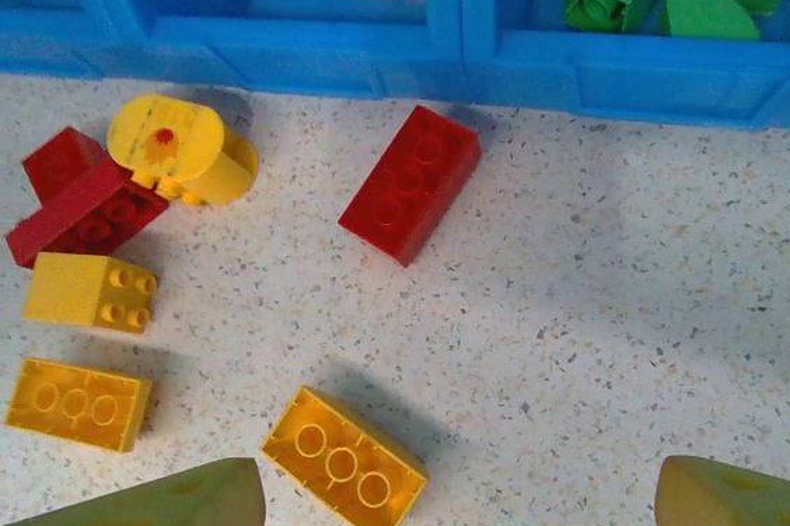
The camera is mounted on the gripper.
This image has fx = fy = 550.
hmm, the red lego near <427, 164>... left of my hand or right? Left
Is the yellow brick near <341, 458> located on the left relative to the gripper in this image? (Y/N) Y
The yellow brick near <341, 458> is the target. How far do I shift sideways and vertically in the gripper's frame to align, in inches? 2 inches left, 3 inches down
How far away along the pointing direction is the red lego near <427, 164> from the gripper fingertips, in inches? 6 inches
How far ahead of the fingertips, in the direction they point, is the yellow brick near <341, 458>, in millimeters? 95 millimeters
